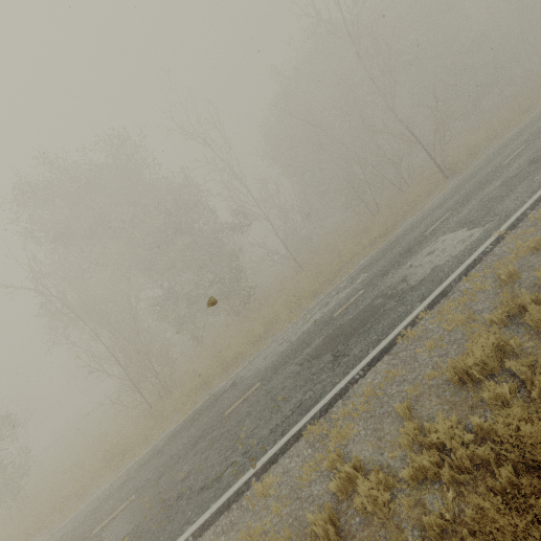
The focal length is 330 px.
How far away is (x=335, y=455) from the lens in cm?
586

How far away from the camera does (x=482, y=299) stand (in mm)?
7603

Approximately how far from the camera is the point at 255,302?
27135mm

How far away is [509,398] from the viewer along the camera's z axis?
4887mm

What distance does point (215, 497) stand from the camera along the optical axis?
7.07 meters

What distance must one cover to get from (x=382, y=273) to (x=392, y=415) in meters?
7.22

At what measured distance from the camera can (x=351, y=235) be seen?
2598 cm

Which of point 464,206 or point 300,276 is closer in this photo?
point 464,206

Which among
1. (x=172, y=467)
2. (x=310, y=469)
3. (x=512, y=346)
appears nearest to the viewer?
(x=512, y=346)

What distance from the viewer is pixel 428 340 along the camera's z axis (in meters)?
7.19

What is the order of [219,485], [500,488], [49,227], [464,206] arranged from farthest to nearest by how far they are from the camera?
[49,227] > [464,206] > [219,485] > [500,488]

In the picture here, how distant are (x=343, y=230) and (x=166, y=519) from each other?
26202 mm

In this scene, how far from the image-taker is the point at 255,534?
5149 millimetres

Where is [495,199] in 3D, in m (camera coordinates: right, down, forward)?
(7.47, -2.35, 11.89)

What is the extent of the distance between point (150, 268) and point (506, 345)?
21556 mm

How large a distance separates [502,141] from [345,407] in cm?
1913

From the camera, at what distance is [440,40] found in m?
35.0

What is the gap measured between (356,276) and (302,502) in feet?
34.0

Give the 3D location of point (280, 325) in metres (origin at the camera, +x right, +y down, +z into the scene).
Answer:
(0.45, 2.74, 16.37)

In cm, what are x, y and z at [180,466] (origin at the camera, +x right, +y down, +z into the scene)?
(-262, 566, 933)

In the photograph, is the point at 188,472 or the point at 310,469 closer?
the point at 310,469

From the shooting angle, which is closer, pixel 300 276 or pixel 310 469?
pixel 310 469
